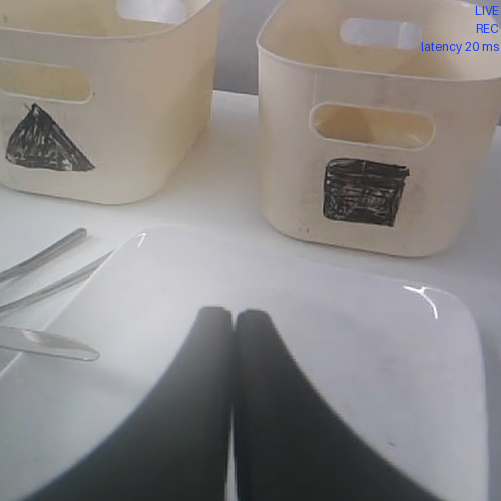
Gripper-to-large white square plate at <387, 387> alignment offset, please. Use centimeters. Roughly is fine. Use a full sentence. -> 9 centimetres to the right and 15 centimetres down should do it.
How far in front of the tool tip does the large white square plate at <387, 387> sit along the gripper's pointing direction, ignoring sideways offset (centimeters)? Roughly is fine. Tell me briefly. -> Something like 18 centimetres.
